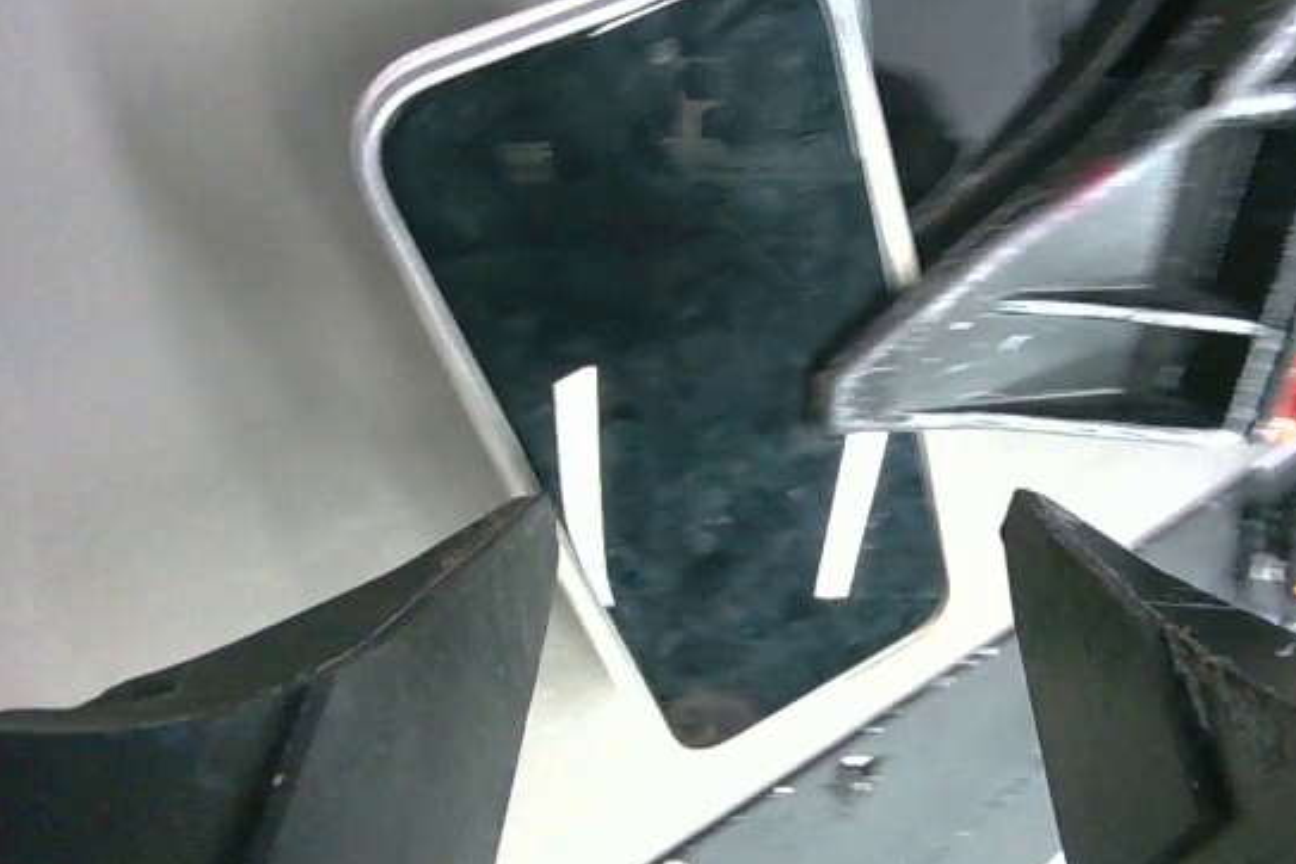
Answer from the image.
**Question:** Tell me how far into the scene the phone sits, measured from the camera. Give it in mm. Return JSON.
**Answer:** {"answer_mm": 135}

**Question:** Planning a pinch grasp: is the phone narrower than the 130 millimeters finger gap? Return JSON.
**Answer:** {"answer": true}

